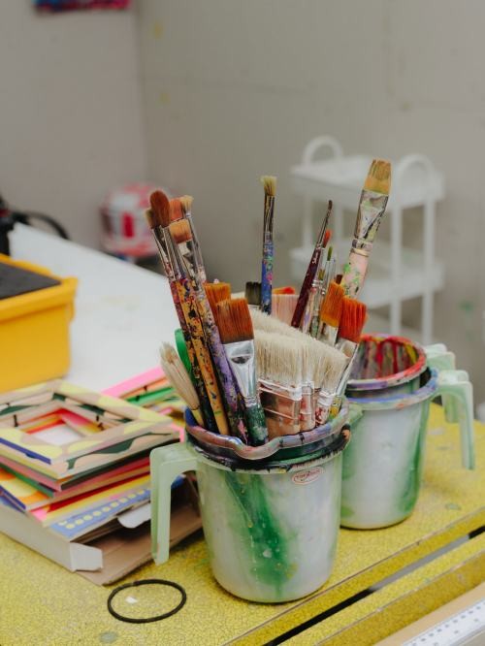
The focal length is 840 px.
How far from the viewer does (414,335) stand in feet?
8.45

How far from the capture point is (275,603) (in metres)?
0.80

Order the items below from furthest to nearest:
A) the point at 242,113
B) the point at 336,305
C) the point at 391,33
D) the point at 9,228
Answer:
the point at 242,113, the point at 391,33, the point at 9,228, the point at 336,305

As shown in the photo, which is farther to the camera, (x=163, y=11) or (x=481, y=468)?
(x=163, y=11)

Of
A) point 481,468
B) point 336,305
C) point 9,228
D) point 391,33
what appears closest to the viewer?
point 336,305

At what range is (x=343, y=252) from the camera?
2.49 meters

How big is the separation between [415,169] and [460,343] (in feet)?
1.75

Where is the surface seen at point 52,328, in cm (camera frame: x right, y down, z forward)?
(-28, 1, 122)

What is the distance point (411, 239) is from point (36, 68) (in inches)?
70.8

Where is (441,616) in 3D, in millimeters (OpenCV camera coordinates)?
(205, 302, 860)

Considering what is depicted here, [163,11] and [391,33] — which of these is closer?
[391,33]

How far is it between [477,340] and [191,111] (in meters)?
1.62

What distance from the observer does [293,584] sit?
789 mm

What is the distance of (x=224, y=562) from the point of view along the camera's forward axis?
0.79m

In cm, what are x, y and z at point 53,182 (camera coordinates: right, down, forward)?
(-81, -60, 360)

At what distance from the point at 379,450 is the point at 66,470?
32 centimetres

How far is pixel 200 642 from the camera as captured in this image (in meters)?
0.76

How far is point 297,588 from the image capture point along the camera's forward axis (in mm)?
793

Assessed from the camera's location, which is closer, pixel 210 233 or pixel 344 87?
pixel 344 87

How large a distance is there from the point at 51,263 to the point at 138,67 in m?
2.04

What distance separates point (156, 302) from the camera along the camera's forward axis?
1604mm

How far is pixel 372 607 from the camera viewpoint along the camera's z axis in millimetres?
824

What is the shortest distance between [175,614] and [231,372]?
0.81 ft
